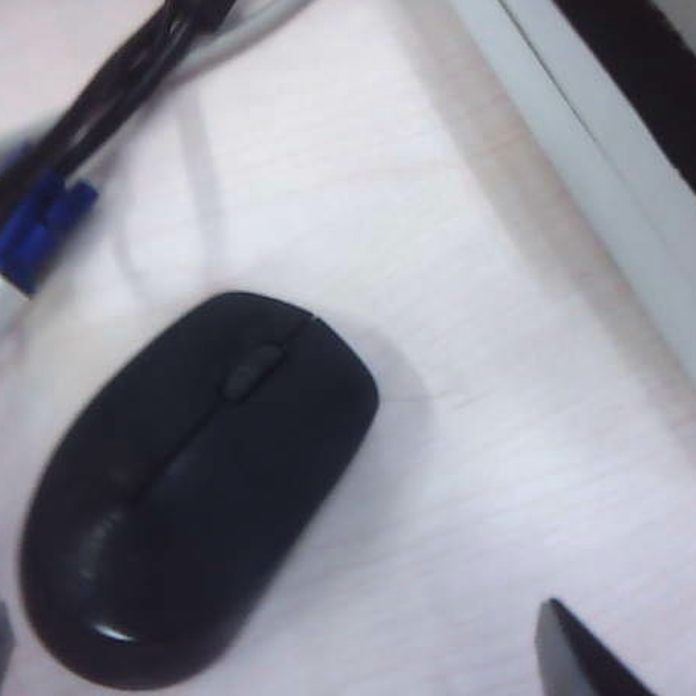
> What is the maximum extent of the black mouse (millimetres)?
Approx. 96mm.
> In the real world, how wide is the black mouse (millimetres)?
Approx. 58mm.
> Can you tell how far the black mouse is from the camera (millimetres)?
Approx. 152mm.
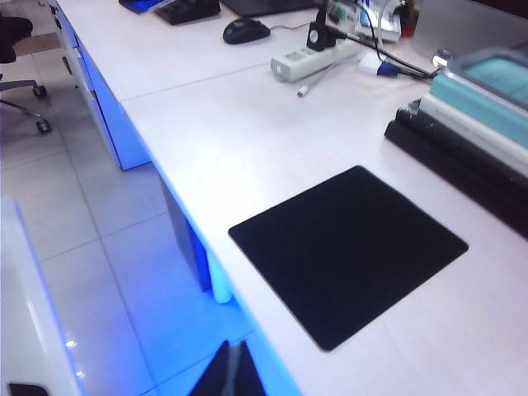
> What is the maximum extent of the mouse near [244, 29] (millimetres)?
Approx. 95mm.
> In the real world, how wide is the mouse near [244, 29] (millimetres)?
Approx. 53mm.
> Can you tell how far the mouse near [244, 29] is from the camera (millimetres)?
Approx. 819mm.
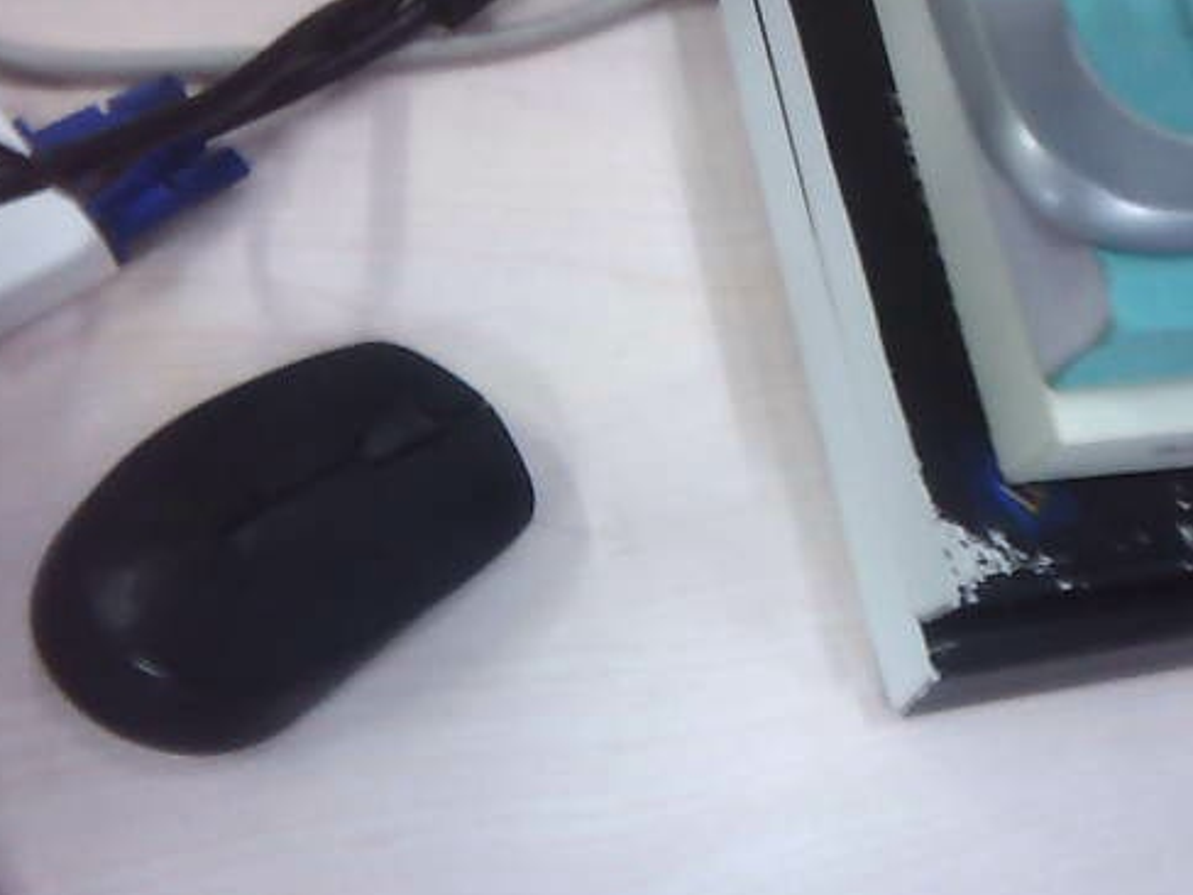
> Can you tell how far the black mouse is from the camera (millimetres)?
Approx. 212mm.
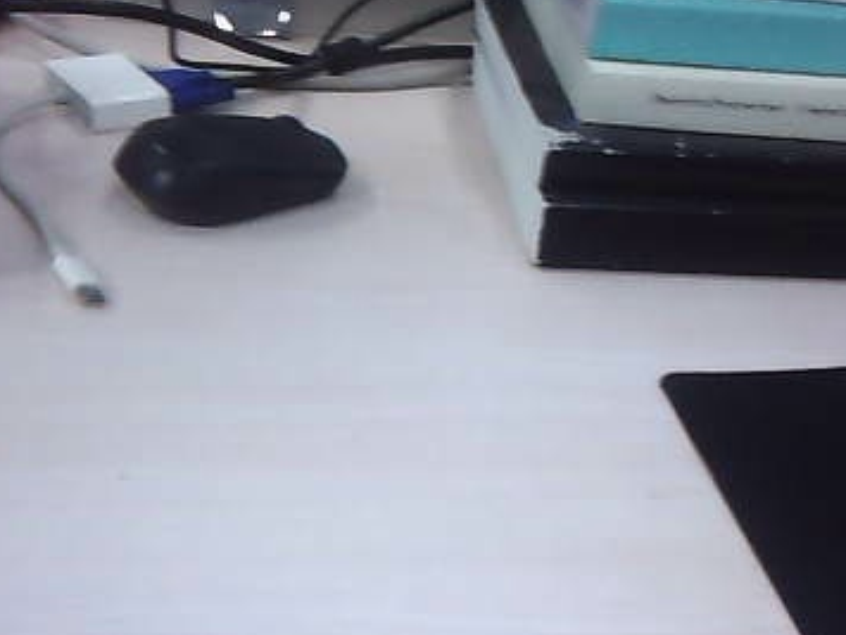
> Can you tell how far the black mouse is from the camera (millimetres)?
Approx. 426mm.
